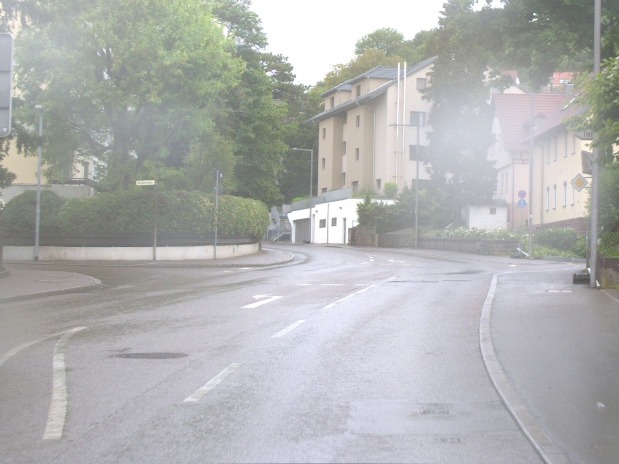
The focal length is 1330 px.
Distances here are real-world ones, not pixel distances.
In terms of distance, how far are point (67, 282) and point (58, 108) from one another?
60.8 ft

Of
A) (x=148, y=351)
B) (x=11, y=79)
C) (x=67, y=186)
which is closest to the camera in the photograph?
(x=148, y=351)

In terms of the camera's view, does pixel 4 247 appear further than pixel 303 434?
Yes

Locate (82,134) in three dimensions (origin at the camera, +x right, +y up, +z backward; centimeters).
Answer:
(-816, 347, -4769)

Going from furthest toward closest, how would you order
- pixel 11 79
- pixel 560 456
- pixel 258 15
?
pixel 258 15, pixel 11 79, pixel 560 456

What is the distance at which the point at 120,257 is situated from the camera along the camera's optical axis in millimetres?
44408

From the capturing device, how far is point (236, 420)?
9.90 m

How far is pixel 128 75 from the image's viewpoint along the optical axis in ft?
157

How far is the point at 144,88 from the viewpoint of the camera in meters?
50.7

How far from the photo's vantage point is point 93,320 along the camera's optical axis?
1960 cm

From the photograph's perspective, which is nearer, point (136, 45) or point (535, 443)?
point (535, 443)

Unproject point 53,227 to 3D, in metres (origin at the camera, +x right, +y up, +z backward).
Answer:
(-8.60, 0.14, -44.51)

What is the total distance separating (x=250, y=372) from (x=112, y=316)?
25.3 ft

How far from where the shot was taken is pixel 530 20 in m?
36.2

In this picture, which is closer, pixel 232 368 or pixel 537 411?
pixel 537 411

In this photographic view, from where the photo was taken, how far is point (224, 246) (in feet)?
158

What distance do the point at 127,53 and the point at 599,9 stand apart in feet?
57.1

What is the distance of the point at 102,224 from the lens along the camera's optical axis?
146 feet

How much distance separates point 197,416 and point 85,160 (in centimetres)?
3859

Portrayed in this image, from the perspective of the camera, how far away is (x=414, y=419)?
10.2m

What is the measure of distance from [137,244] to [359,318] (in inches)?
1005

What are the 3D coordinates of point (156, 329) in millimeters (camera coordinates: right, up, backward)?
(-2100, -1328, -18259)

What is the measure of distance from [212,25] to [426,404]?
37146 mm
